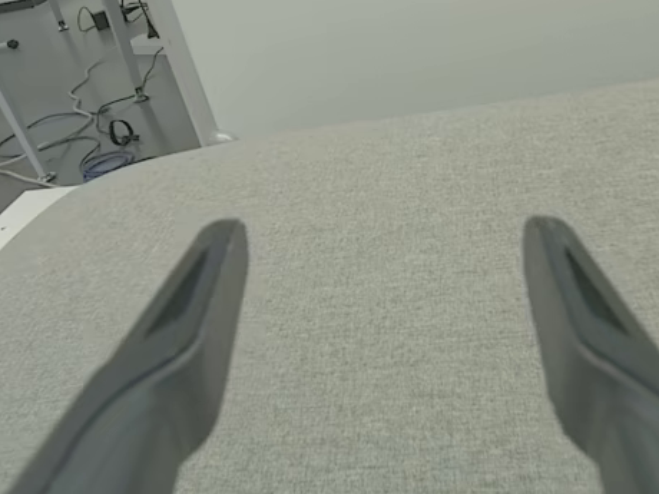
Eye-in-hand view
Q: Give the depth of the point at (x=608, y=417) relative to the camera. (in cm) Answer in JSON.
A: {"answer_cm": 7.8}
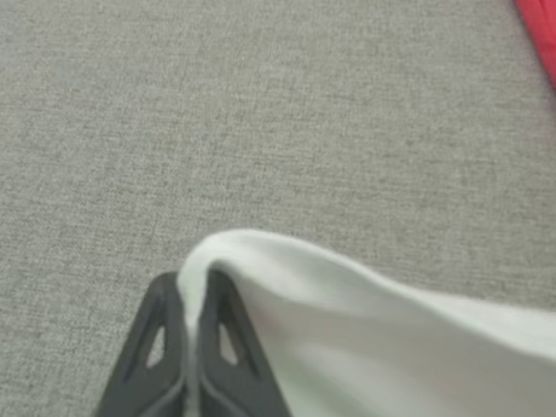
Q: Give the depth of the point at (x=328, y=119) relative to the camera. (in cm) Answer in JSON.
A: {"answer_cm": 20.6}
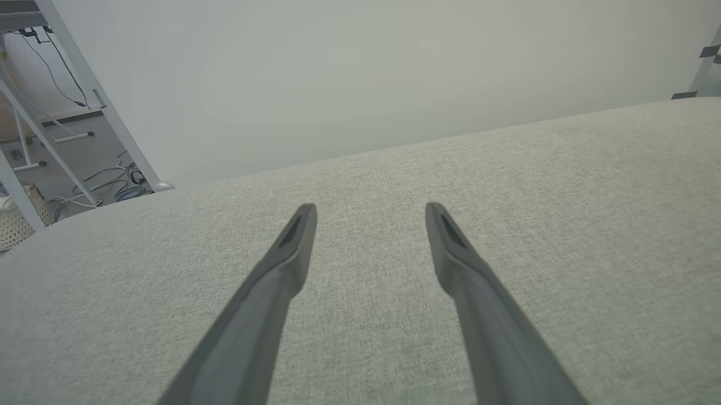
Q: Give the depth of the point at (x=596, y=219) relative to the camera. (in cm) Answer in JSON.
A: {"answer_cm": 19.7}
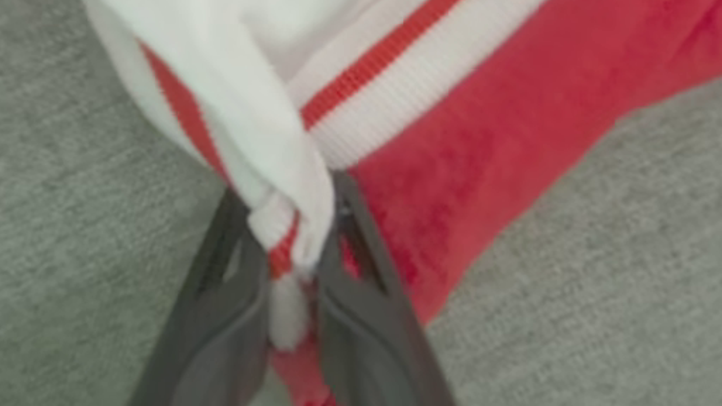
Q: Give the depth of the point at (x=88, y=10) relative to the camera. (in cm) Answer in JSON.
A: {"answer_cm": 9.2}
